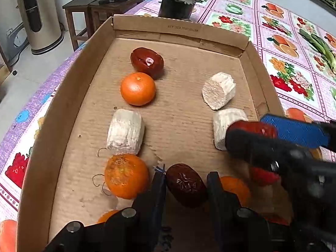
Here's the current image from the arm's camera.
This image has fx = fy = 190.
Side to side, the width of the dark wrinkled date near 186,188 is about 22 mm.
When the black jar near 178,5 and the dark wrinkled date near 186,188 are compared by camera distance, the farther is the black jar.
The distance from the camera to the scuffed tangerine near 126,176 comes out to 115 mm.
